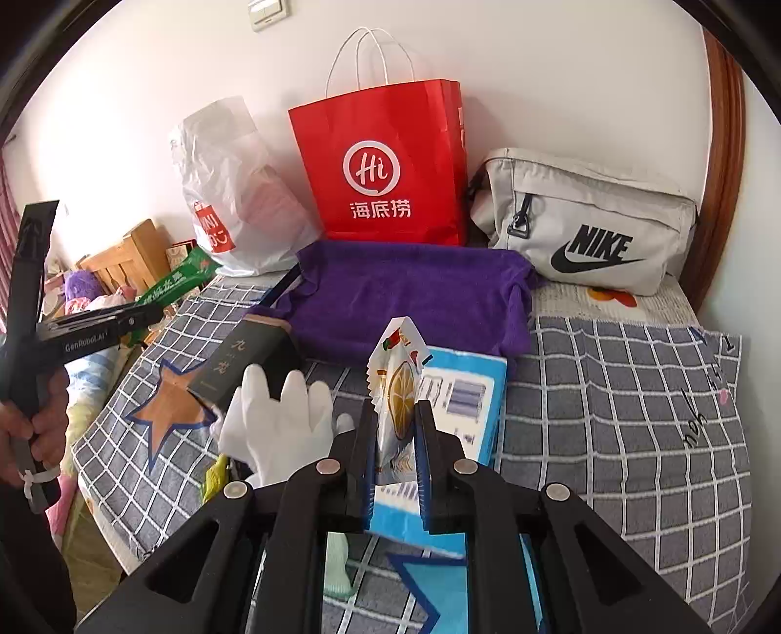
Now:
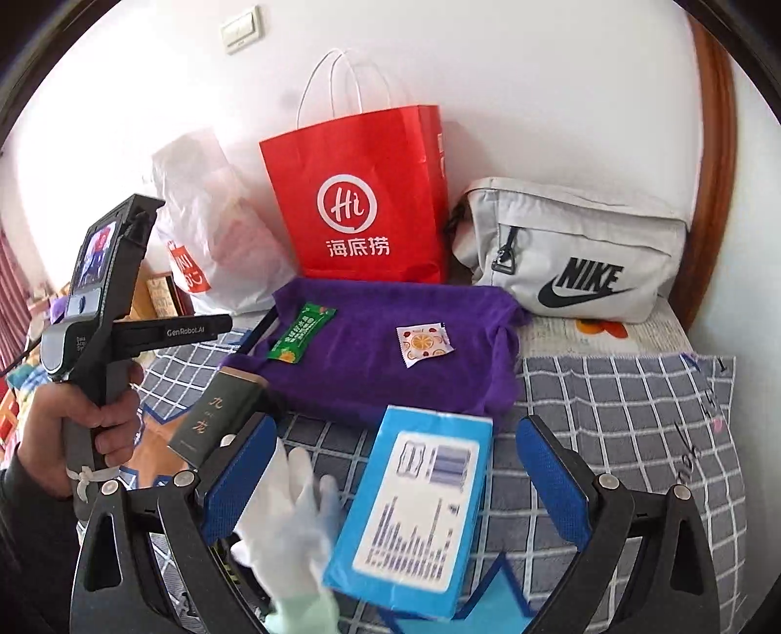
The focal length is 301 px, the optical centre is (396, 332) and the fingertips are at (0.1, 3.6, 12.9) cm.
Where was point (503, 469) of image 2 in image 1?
[516, 415]
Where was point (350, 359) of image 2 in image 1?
[372, 310]
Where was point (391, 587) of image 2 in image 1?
[404, 518]
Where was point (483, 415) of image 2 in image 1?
[498, 356]
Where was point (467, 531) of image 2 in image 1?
[482, 460]
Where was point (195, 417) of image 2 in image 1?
[216, 359]
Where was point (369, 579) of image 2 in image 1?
[383, 509]
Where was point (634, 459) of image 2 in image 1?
[642, 418]
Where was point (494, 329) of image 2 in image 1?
[509, 287]
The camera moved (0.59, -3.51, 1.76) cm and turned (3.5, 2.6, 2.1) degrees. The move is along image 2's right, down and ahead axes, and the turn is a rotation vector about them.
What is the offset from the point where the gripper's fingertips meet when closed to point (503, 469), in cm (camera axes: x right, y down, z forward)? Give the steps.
In image 1: (516, 415)
Lens distortion: too large to triangulate
Depth ≈ 24.1 cm
Right of the camera ≈ 9.7 cm
Down from the camera ≈ 12.5 cm
Offset = (right, down, depth) − fingertips = (9.7, 12.5, 24.1) − (0.1, 3.6, 12.9) = (9.6, 8.9, 11.2) cm
Between the fingers? no
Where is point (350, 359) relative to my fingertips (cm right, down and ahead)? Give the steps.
In image 1: (372, 310)
Lens distortion: small
With the camera's turn undone = (372, 310) rotated by (-3.5, -2.6, -2.1) degrees = (358, 330)
Shift in y = 330 − 359 = -29 px
Pixels from centre = 330 − 332 = -2 px
Depth = (focal length × move down − pixels from centre × move ahead) ÷ shift = (301 × (-3.51) − (-2) × 1.76) ÷ (-29) = (-1056.51 − (-3.52)) ÷ (-29) = -1052.99 ÷ (-29) = 36.3 cm
Right of the camera = (x − centre x) × depth ÷ focal length = (350 − 396) × 36.3 ÷ 301 = -5.5 cm
Down from the camera = (y − centre y) × depth ÷ focal length = (359 − 332) × 36.3 ÷ 301 = 3.3 cm
Offset = (right, down, depth) − fingertips = (-5.5, 3.3, 36.3) − (0.1, 3.6, 12.9) = (-5.6, -0.3, 23.4) cm
Between the fingers? no
